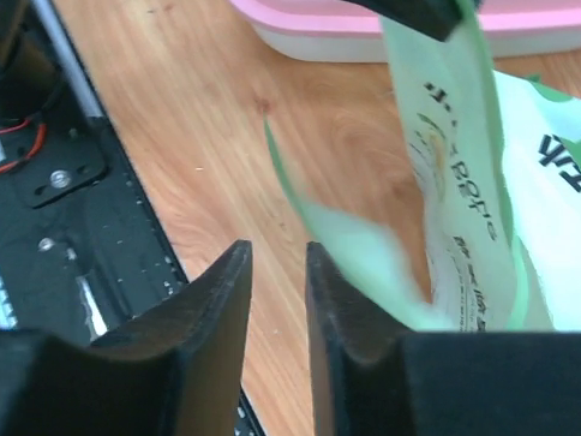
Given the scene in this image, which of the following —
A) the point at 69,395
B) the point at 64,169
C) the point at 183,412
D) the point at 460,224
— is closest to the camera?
the point at 69,395

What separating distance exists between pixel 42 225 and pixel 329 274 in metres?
0.315

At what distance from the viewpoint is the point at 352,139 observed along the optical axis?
37.2 centimetres

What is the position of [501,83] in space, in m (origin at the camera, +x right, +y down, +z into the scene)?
(0.095, -0.060, 0.204)

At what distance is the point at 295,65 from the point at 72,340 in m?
0.274

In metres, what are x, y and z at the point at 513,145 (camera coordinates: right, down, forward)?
(0.093, -0.030, 0.192)

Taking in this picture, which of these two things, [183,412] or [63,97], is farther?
[63,97]

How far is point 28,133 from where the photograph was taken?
0.372 metres

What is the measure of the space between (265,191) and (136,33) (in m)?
0.186

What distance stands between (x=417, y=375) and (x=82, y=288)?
0.355 m

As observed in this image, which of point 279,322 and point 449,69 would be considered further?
point 279,322

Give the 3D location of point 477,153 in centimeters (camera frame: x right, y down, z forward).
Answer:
(6.2, -2.1, 15.2)

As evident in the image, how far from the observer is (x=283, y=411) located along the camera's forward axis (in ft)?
1.071

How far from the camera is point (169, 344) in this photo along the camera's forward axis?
0.074 meters

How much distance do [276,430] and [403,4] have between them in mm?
290

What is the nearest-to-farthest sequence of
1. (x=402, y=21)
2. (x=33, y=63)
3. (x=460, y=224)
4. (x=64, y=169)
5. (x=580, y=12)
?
(x=402, y=21) < (x=460, y=224) < (x=580, y=12) < (x=33, y=63) < (x=64, y=169)

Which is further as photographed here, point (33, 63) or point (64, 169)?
point (64, 169)

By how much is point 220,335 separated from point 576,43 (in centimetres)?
40.2

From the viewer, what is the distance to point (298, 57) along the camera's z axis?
0.379 metres

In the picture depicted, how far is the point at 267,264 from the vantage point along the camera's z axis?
35.0 centimetres

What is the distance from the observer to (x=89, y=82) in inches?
15.49

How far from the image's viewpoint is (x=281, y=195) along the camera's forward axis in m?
0.363

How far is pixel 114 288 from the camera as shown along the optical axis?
1.139 ft
